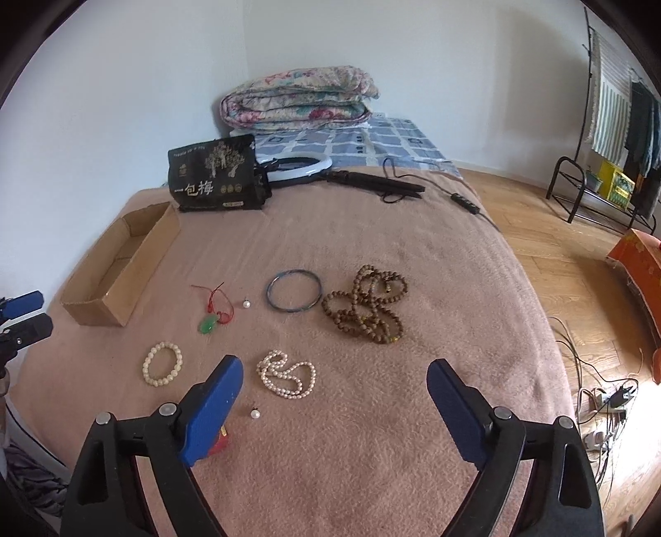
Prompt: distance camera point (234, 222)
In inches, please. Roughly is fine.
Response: 17 in

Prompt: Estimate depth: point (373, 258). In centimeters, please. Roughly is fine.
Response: 35 cm

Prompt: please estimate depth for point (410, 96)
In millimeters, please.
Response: 1202 mm

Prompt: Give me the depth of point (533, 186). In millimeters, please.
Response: 1416 mm

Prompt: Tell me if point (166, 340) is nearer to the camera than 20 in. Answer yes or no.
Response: yes

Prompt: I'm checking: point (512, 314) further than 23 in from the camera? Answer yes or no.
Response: no

